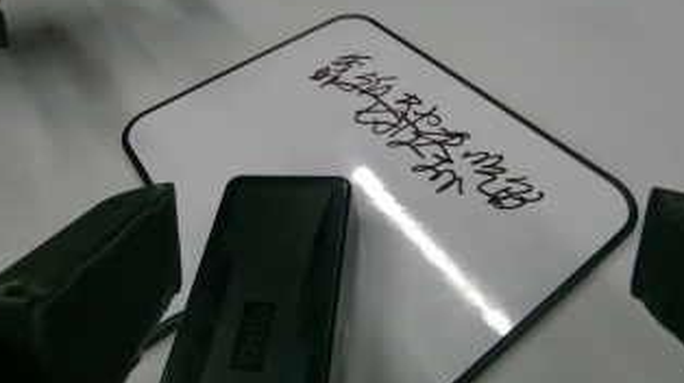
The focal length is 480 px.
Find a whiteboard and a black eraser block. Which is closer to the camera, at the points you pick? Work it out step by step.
Whiteboard: pixel (493, 214), depth ≈ 19.7 cm
Black eraser block: pixel (253, 371), depth ≈ 13.5 cm
Depths: 13.5 < 19.7
Answer: black eraser block
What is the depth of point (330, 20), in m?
0.300
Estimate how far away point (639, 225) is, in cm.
19.2
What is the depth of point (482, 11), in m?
0.299
